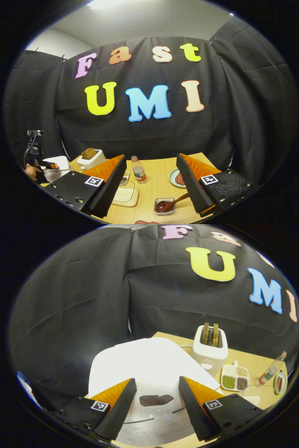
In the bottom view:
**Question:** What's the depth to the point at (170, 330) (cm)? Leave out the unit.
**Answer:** 74.0

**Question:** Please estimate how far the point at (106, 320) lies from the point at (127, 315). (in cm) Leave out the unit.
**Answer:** 19.1

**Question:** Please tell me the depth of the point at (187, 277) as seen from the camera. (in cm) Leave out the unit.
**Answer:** 48.2

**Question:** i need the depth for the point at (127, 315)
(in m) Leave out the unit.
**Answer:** 0.775

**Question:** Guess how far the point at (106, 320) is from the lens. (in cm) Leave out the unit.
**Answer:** 64.7

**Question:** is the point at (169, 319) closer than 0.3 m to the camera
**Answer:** No.

